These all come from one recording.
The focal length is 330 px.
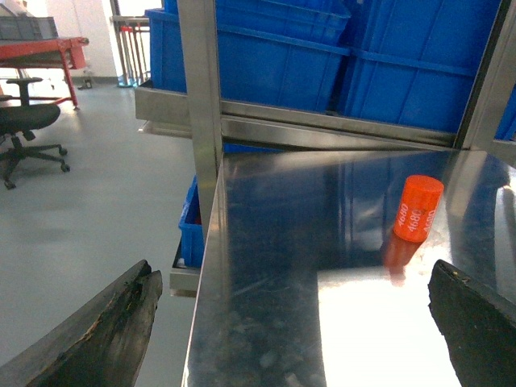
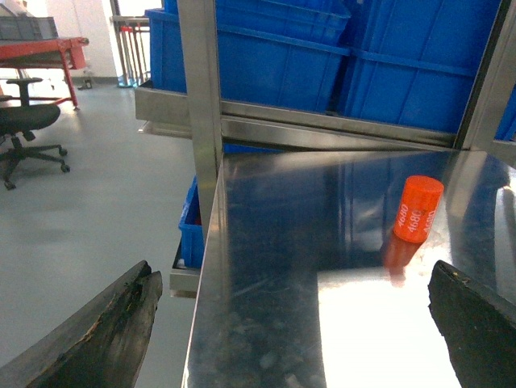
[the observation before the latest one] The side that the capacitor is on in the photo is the right.
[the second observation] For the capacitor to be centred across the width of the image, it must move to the left.
